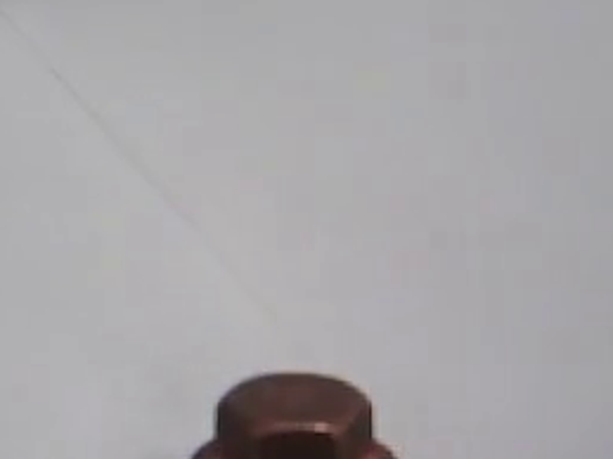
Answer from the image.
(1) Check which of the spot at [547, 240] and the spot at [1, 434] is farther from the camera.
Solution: The spot at [547, 240]
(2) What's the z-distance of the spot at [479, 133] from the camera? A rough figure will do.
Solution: About 23 in
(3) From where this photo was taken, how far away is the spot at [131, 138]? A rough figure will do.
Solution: About 26 in
